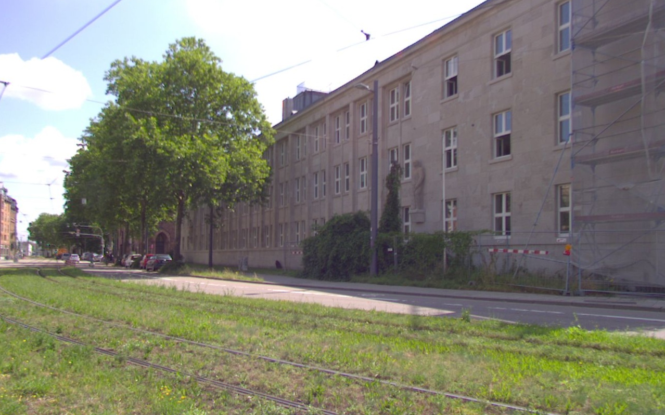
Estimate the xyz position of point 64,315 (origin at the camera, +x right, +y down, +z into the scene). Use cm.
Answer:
(-578, 225, 1058)

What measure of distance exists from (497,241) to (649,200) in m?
7.50

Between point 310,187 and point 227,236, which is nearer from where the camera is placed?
point 310,187

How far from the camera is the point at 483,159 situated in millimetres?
24623

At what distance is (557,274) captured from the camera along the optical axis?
820 inches

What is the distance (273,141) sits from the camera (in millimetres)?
41887

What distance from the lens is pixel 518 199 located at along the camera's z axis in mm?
22643

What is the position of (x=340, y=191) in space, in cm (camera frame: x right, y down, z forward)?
(49, -103, 3625)

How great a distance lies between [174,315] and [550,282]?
43.5 ft

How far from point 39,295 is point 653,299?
713 inches

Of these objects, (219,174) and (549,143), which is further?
(219,174)

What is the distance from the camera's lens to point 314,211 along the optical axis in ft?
131

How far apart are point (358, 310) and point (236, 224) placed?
45.0 meters

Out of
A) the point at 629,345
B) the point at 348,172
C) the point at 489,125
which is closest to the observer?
the point at 629,345

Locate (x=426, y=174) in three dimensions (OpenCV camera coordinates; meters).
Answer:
(4.84, -1.67, 27.99)

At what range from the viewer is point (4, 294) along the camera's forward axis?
15.8 m

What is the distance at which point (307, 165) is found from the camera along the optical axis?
133 feet

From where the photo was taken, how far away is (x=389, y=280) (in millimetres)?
22266

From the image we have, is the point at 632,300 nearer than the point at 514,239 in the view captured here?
Yes

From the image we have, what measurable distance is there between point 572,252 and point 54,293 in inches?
647

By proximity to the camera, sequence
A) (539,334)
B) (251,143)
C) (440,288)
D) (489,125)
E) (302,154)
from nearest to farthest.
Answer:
1. (539,334)
2. (440,288)
3. (489,125)
4. (251,143)
5. (302,154)

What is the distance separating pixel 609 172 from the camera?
19382mm

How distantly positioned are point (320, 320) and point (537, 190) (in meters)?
14.1
